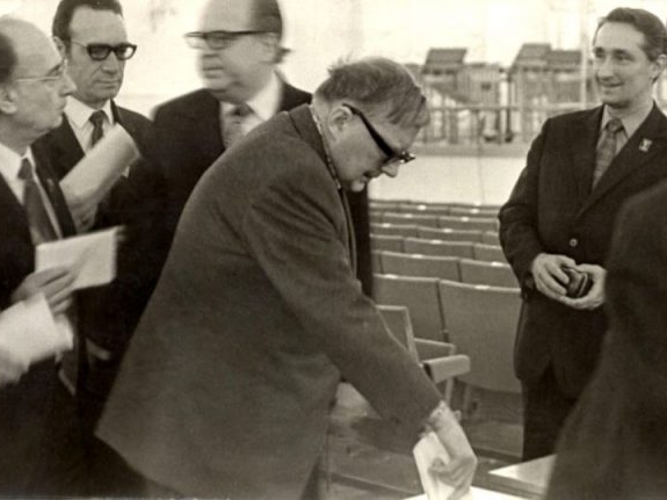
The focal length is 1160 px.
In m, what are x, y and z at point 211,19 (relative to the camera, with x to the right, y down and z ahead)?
(-0.25, -0.47, 2.34)

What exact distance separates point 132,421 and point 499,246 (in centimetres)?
88

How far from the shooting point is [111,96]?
2.42 metres

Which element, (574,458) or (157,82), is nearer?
(574,458)

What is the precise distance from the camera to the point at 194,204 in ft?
6.70

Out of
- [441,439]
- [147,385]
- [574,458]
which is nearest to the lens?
[574,458]

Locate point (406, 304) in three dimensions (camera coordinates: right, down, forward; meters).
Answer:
(0.19, 0.14, 2.97)

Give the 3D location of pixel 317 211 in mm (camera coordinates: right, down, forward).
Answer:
(-27, -63, 1896)

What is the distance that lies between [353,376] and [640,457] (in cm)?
61

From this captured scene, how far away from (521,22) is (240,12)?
0.58 meters

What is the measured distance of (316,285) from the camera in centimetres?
189

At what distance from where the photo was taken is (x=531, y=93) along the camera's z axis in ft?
8.13

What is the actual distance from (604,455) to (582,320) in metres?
0.88

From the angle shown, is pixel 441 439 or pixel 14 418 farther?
pixel 14 418

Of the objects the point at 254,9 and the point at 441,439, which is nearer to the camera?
the point at 441,439

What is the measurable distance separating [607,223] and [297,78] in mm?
676

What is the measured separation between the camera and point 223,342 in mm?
2152

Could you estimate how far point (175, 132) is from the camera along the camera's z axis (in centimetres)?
239

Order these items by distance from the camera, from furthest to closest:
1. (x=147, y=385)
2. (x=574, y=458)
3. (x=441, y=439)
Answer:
1. (x=147, y=385)
2. (x=441, y=439)
3. (x=574, y=458)

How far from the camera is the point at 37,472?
2.48 metres

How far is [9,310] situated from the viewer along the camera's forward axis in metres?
2.34

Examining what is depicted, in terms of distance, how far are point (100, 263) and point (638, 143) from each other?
112 cm

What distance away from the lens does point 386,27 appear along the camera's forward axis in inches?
93.4
